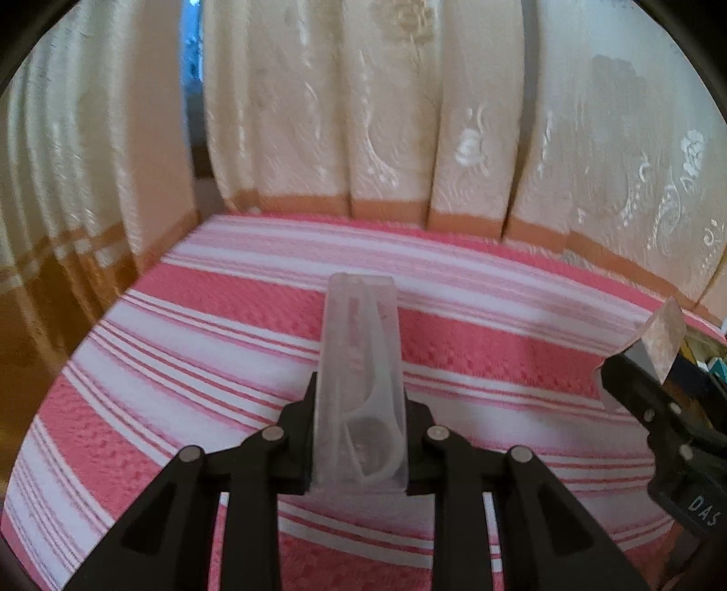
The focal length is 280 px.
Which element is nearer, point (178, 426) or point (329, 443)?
point (329, 443)

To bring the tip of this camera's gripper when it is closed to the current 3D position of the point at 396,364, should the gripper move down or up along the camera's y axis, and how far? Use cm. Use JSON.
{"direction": "up", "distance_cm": 1.9}

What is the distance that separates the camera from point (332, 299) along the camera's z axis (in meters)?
0.095

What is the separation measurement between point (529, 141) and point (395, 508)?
1.104ft

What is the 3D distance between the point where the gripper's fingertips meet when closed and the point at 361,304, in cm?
5.3

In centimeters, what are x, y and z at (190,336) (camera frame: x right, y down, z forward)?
(-12.7, 1.9, 18.5)

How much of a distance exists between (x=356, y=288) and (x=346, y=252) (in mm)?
185

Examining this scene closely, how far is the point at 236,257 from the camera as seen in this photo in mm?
266

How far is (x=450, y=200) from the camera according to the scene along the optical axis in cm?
28.5

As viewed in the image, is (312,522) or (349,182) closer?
(312,522)

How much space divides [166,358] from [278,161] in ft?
0.836

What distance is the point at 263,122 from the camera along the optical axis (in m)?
0.257

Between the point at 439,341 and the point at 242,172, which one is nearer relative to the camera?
the point at 439,341

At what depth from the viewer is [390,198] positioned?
30.7 centimetres

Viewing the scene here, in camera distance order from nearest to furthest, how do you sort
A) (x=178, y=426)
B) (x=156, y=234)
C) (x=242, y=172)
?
(x=178, y=426) < (x=156, y=234) < (x=242, y=172)

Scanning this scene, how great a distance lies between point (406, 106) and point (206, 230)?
288mm

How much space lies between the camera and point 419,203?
11.93 inches

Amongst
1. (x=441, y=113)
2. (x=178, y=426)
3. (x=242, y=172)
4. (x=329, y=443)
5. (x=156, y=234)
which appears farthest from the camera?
(x=242, y=172)

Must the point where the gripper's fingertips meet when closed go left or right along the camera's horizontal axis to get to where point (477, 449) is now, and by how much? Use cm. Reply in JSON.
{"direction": "right", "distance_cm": 3.7}

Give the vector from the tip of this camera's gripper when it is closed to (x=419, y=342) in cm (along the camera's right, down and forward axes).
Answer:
(4.5, -1.3, 5.9)

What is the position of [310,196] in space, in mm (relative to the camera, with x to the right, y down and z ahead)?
(-57, -142, 322)

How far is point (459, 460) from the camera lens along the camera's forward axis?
0.062 m

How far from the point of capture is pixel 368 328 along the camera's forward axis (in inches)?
3.43

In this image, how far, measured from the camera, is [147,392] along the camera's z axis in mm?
145

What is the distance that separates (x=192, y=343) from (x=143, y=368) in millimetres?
46

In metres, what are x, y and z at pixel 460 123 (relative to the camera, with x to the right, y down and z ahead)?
(0.106, -0.189, 0.219)

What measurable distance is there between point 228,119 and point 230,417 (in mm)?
340
